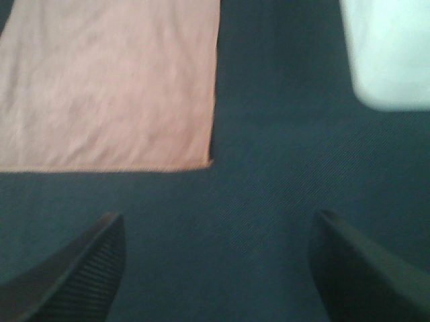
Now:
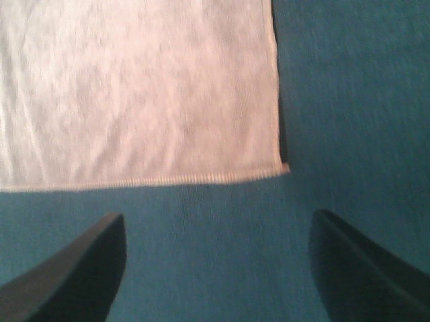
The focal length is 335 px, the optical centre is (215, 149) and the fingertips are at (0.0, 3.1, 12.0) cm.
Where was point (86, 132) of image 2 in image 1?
[69, 134]
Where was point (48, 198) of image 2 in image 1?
[17, 176]
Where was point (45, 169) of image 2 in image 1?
[23, 155]
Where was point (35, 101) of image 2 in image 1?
[31, 109]
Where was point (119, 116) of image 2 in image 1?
[101, 126]
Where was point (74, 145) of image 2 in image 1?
[56, 141]
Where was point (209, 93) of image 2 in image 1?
[169, 120]
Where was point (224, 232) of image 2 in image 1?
[163, 202]
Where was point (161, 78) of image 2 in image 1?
[139, 108]
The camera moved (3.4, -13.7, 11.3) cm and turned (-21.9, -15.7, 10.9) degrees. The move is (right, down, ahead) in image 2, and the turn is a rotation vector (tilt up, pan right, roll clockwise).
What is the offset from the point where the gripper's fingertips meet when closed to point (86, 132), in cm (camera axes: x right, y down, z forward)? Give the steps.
In image 1: (69, 134)
Lens distortion: small
With the camera's turn undone = (69, 134) rotated by (21.9, 15.7, -10.9) degrees = (150, 24)
Disparity in y = 24 − 132 = -108 px
Pixels from centre = 24 − 149 = -125 px
Depth = (focal length × move down − pixels from centre × move ahead) / disparity = (335 × (-13.7) − (-125) × 11.3) / (-108) = (-4589.5 − (-1412.5)) / (-108) = -3177 / (-108) = 29.4 cm
Right of the camera = (x − centre x) × depth / focal length = (86 − 215) × 29.4 / 335 = -11.3 cm
Down from the camera = (y − centre y) × depth / focal length = (132 − 149) × 29.4 / 335 = -1.5 cm
From the fingertips = (right, down, depth) − fingertips = (-11.3, -1.5, 29.4) − (0.0, 3.1, 12.0) = (-11.3, -4.6, 17.4) cm
Between the fingers? no
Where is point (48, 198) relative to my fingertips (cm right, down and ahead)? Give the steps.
In image 1: (17, 176)
Lens distortion: small
With the camera's turn undone = (17, 176) rotated by (21.9, 15.7, -10.9) degrees = (119, 75)
Disparity in y = 75 − 198 = -123 px
Pixels from centre = 75 − 149 = -74 px
Depth = (focal length × move down − pixels from centre × move ahead) / disparity = (335 × (-13.7) − (-74) × 11.3) / (-123) = (-4589.5 − (-836.2)) / (-123) = -3753.3 / (-123) = 30.5 cm
Right of the camera ≈ -15.0 cm
Down from the camera ≈ 4.5 cm
From the fingertips = (right, down, depth) − fingertips = (-15.0, 4.5, 30.5) − (0.0, 3.1, 12.0) = (-15.0, 1.4, 18.5) cm
Between the fingers? no
